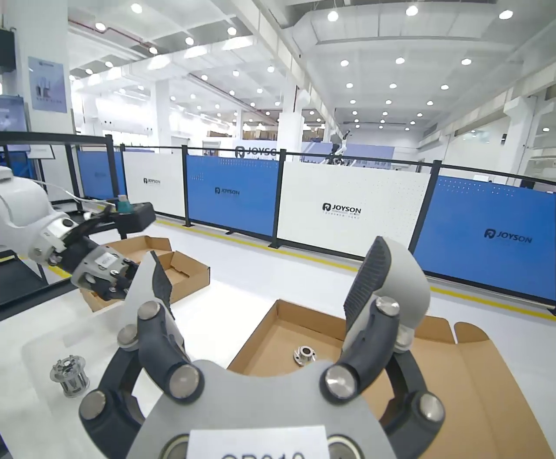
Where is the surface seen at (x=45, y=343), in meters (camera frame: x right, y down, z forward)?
(-0.424, 0.226, 0.360)

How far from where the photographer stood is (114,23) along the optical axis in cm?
276.0

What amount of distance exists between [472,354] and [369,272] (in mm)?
469

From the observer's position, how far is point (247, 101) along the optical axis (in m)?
5.359

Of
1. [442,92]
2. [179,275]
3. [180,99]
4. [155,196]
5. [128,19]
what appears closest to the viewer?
[179,275]

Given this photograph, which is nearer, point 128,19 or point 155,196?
point 155,196

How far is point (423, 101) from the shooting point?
439.0 centimetres

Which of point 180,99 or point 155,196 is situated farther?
point 180,99

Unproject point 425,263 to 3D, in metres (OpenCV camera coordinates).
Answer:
(1.005, 0.265, 1.337)

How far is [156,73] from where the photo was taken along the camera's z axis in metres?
3.755

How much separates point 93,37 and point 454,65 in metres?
5.656

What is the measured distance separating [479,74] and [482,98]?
3.061 feet

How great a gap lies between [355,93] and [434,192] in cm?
429.3

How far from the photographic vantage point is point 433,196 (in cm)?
121.7

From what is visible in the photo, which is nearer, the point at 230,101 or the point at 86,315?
the point at 86,315

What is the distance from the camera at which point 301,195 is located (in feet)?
4.982

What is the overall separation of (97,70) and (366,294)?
6.419 metres

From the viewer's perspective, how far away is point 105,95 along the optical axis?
15.263 feet

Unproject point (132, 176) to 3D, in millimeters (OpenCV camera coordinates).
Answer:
(-1487, -490, 2201)

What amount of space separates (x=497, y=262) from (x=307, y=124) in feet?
17.398

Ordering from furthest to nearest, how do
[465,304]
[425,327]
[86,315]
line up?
1. [465,304]
2. [86,315]
3. [425,327]

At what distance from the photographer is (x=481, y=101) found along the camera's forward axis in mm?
3802

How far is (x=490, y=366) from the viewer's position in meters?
0.316
